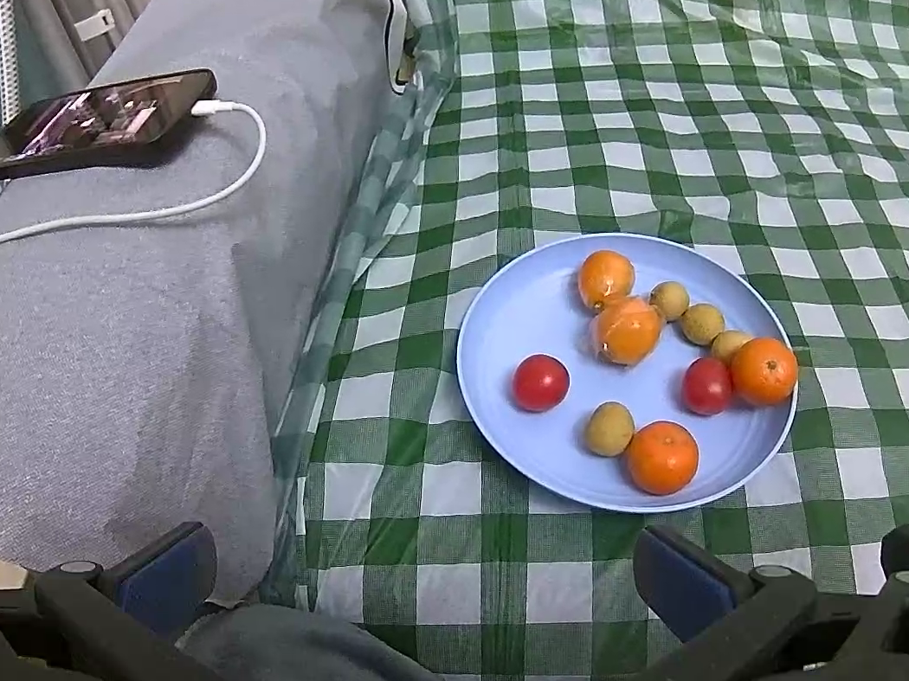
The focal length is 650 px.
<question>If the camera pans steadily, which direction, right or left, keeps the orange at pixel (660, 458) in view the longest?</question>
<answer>Right</answer>
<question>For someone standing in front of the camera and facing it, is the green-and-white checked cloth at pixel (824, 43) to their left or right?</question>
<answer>Left</answer>
